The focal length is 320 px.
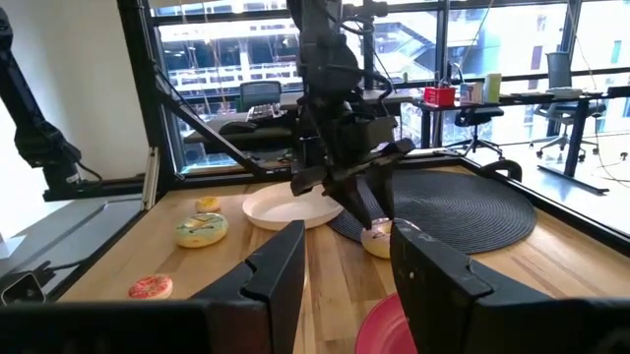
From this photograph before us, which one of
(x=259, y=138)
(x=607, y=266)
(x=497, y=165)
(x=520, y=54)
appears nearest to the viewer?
(x=607, y=266)

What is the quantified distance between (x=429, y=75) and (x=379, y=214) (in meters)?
3.204

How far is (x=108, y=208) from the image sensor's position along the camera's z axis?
70.8cm

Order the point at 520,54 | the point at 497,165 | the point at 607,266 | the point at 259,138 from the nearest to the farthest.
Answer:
1. the point at 607,266
2. the point at 497,165
3. the point at 259,138
4. the point at 520,54

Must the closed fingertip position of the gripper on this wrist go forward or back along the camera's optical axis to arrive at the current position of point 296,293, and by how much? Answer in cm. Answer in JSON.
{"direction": "back", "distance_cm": 2.1}

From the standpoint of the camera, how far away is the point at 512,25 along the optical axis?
10.584 feet

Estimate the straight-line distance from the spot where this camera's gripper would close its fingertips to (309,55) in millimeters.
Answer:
297

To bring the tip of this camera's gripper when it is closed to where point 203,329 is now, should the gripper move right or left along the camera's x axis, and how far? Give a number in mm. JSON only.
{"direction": "left", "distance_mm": 23}

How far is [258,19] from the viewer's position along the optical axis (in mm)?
3154

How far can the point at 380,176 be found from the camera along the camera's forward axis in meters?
0.424

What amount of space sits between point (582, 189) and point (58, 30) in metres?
4.544

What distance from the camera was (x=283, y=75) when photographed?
3.314 metres

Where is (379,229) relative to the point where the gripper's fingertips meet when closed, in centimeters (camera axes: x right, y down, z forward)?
(7.1, 5.2, 32.2)

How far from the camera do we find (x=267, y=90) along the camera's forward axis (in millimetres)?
3270

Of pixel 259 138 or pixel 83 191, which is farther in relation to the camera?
pixel 259 138

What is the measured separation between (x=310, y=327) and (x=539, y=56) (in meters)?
4.045

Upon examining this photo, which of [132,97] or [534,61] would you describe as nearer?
[132,97]

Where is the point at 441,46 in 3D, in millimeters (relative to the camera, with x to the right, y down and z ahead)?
(1252, -1342, 3255)

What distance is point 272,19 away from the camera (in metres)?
3.159

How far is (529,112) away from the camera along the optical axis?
11.043ft

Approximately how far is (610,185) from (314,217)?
304.0 cm

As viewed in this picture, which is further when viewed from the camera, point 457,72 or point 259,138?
point 457,72

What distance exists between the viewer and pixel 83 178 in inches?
30.20

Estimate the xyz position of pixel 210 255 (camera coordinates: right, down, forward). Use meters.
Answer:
(-0.158, 0.113, 0.462)

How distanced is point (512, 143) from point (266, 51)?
2.808m

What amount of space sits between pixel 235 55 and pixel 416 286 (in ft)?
11.583

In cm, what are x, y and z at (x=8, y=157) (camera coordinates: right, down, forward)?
(-228.8, -14.4, 232.4)
